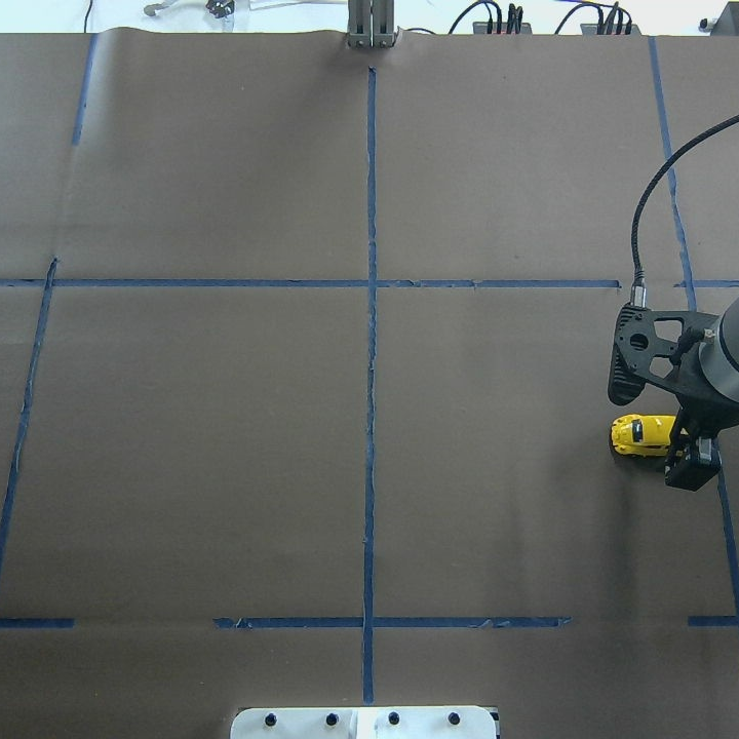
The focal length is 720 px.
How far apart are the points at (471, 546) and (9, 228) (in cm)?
70.4
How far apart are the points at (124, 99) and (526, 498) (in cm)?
75.2
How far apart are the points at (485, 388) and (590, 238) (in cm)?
25.1
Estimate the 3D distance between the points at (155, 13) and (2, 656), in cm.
99.3
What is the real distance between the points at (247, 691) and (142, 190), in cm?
62.7
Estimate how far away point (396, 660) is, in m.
0.744
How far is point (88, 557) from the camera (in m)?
0.779
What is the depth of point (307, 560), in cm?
78.2
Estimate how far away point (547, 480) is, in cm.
81.3
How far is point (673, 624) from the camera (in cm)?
76.0
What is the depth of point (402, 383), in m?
0.855
